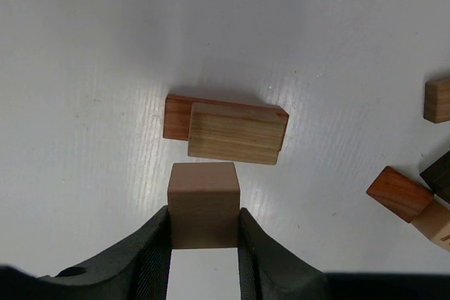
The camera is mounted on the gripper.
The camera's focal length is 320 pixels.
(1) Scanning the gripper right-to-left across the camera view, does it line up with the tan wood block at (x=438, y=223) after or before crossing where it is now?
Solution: Before.
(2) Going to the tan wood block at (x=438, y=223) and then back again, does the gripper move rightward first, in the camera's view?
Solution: Yes.
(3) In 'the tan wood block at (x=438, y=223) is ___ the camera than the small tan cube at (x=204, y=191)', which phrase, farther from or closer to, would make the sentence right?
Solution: Farther from.
